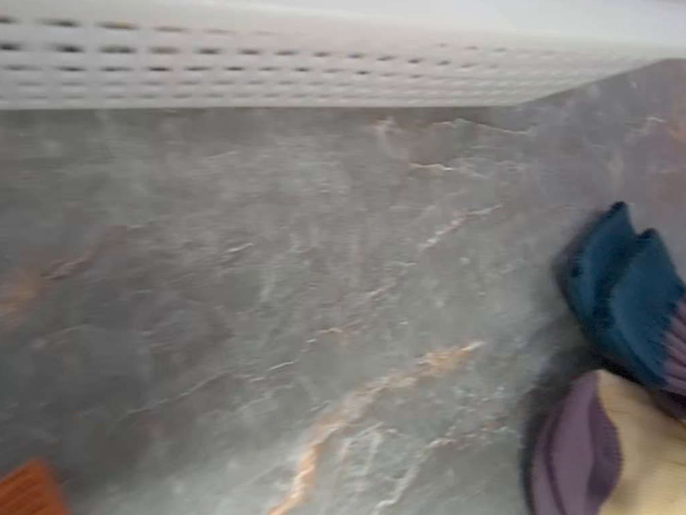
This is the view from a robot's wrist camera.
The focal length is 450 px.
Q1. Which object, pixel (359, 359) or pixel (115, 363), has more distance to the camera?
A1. pixel (359, 359)

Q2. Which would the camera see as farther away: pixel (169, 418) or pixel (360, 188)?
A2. pixel (360, 188)

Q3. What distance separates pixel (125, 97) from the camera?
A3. 14.3 cm

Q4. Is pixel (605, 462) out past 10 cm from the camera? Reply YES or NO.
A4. YES

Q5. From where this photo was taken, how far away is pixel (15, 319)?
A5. 13.4 cm

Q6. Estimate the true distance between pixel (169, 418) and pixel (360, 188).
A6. 11.6 cm

